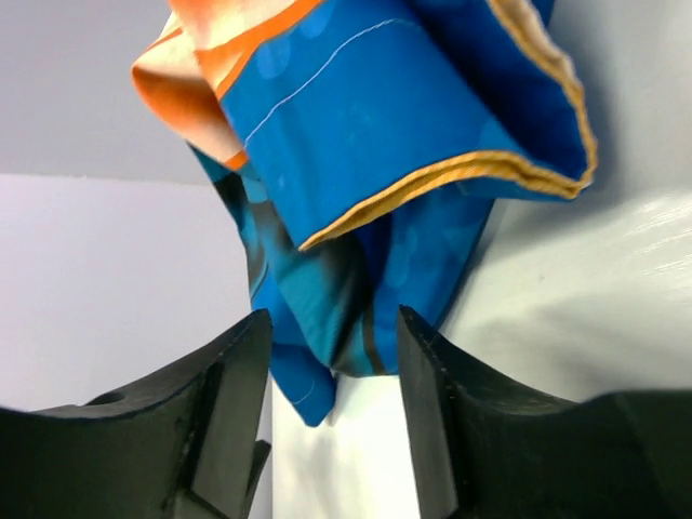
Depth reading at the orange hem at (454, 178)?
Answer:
10.9 centimetres
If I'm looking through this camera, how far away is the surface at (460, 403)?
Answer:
7.2 centimetres
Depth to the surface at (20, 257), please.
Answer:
71.8 centimetres
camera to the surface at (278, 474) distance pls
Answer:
64.4 centimetres
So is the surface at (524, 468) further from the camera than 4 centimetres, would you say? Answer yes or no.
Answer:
yes
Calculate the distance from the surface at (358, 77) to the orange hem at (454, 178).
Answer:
4.3 centimetres
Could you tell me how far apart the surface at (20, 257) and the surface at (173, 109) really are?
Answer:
70.3 centimetres
